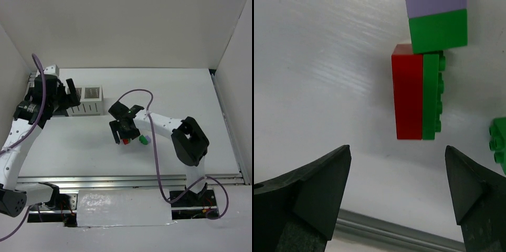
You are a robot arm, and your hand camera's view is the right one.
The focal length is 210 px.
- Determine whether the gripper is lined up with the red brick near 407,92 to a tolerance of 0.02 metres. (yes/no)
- no
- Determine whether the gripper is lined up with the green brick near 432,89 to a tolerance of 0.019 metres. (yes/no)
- no
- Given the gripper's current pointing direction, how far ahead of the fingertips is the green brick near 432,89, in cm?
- Approx. 2.1 centimetres.
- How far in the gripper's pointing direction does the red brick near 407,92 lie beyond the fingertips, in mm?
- Still 22 millimetres.
